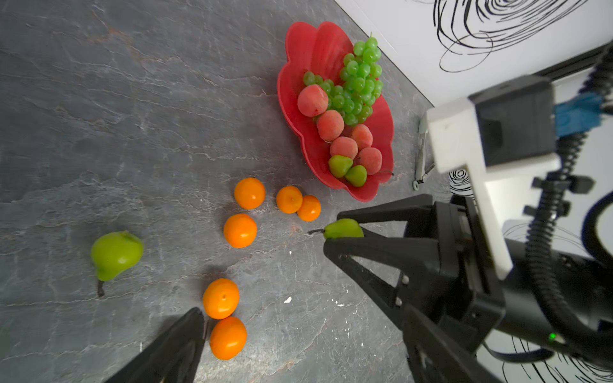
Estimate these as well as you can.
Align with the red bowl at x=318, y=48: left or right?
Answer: Easy: right.
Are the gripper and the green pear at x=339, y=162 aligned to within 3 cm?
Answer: No.
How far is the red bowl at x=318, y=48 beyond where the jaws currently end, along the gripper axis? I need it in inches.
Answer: Close to 13.0 in.
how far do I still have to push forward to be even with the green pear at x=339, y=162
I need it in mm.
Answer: 236 mm ahead.
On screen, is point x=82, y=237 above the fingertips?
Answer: Yes.
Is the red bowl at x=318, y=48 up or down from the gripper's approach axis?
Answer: It's up in the gripper's frame.
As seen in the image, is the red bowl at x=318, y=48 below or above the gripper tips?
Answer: In the image, the red bowl at x=318, y=48 is above the gripper tips.
